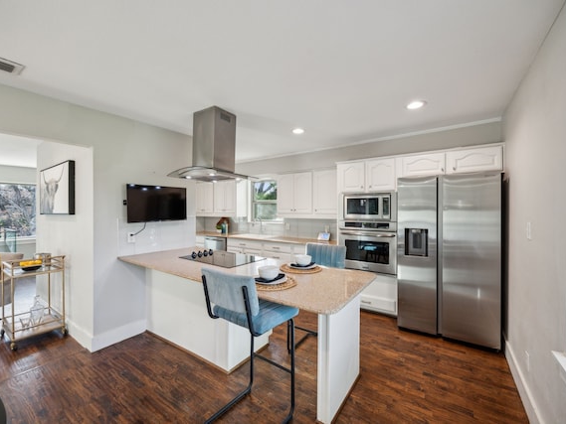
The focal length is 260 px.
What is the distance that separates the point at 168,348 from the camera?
103 inches

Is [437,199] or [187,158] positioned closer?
[437,199]

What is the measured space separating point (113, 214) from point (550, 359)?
356 centimetres

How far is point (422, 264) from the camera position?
2.90 meters

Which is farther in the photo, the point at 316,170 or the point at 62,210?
the point at 316,170

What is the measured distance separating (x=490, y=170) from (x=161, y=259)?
3.51m

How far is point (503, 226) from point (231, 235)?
4051mm

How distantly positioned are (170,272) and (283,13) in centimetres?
195

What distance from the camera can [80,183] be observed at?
2.75m

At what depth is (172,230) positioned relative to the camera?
329cm

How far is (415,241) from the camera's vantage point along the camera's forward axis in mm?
2974

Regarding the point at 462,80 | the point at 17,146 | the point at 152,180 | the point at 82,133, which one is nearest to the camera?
the point at 462,80

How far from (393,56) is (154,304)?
316 centimetres

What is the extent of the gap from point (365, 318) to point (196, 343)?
209 centimetres

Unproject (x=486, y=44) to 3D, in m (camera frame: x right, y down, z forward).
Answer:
(1.24, -1.02, 1.58)

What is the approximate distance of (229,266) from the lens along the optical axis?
7.62ft

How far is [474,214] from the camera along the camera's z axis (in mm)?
2605

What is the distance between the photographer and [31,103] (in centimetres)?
217

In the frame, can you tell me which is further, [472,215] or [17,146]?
[17,146]

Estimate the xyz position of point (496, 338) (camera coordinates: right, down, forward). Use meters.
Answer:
(2.06, 1.21, 2.50)

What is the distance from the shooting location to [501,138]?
9.19ft

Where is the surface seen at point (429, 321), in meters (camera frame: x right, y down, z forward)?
(1.60, 1.20, 2.85)

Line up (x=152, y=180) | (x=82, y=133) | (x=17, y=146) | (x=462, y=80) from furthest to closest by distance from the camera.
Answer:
(x=17, y=146), (x=152, y=180), (x=82, y=133), (x=462, y=80)
